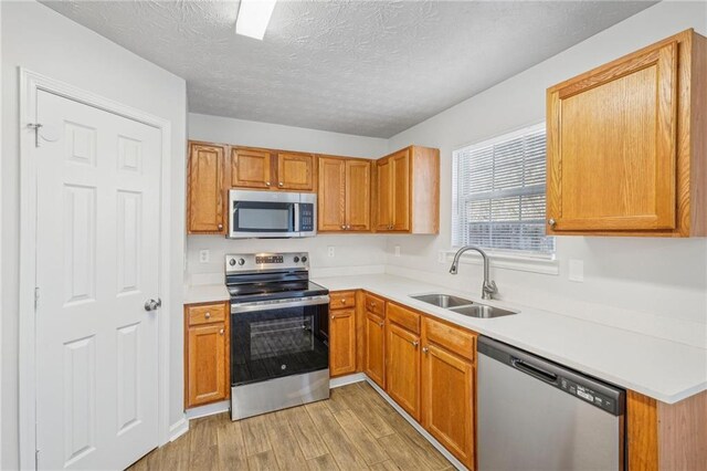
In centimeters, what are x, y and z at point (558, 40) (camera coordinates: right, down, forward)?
(116, -111, 186)

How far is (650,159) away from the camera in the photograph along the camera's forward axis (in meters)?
1.32

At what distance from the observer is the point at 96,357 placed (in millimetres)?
1846

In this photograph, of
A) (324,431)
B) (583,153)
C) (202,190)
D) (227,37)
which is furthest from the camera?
(202,190)

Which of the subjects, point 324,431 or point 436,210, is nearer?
point 324,431

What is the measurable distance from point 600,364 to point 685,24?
1.56 meters

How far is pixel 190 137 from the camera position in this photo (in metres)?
3.06

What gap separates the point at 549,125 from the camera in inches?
67.9

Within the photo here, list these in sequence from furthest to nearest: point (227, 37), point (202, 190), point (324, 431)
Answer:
point (202, 190)
point (324, 431)
point (227, 37)

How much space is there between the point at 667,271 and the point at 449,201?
161cm

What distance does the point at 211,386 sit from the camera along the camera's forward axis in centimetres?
248

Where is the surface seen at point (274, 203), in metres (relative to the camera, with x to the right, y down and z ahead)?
(-0.72, -0.29, 3.00)

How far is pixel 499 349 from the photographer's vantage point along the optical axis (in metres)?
1.64

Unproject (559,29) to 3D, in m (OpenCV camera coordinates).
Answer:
(1.11, -1.11, 1.76)

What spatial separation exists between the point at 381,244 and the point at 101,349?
2.79 m

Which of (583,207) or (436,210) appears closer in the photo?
(583,207)

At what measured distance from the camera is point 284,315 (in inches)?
104

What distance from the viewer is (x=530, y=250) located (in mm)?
2213

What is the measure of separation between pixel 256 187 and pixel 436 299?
6.13ft

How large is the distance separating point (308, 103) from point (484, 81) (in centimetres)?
141

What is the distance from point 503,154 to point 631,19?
96 centimetres

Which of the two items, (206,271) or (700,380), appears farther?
(206,271)

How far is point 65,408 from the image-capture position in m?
1.71
